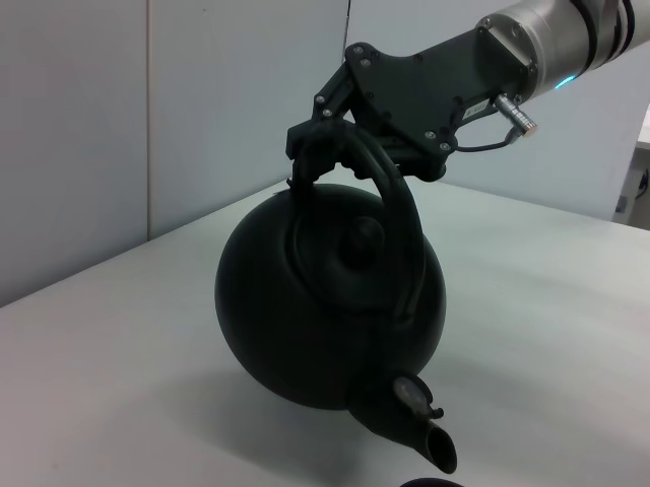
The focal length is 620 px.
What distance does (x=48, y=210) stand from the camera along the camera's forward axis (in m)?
0.484

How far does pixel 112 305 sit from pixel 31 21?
21.0 cm

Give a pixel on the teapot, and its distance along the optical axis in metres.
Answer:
(325, 316), 0.295 metres

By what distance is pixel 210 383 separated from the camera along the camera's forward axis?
0.404 metres

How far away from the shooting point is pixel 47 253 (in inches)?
19.51

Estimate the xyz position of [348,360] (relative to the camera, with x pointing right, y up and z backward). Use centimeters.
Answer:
(1.5, -5.5, -29.6)

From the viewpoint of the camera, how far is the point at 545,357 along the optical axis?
477mm

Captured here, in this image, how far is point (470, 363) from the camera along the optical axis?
458 millimetres

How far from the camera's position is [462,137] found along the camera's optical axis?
847 mm

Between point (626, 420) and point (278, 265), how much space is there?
0.271m

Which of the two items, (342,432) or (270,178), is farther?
(270,178)

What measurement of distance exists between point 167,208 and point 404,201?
0.384 m

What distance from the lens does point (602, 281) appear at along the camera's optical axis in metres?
0.619

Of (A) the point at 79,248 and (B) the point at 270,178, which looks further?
(B) the point at 270,178

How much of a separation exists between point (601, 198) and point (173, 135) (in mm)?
547

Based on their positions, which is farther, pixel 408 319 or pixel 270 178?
pixel 270 178

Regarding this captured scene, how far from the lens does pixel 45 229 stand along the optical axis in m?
0.487

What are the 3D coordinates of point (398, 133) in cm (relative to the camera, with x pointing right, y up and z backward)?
(4.1, 5.7, -31.3)
